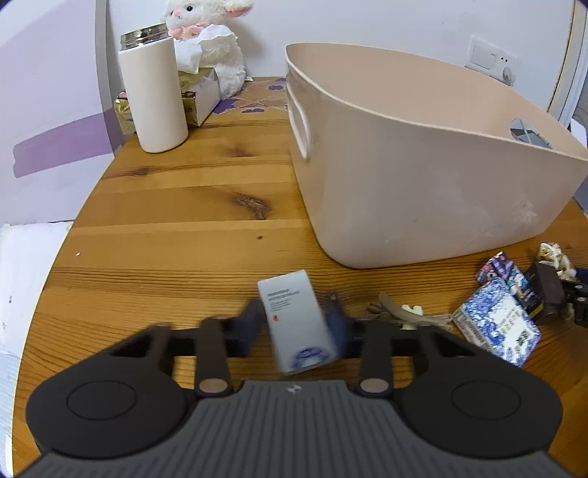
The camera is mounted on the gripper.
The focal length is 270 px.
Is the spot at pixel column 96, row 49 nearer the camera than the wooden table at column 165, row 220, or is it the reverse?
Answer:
the wooden table at column 165, row 220
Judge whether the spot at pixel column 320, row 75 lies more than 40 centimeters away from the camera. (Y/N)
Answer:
N
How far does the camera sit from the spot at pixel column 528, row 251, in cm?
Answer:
around 20.6 centimeters
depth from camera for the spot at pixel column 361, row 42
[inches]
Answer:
around 17.3 inches
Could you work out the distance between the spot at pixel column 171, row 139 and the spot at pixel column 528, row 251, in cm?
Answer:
around 41.5 centimeters
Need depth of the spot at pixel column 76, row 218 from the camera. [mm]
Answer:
around 218 millimeters
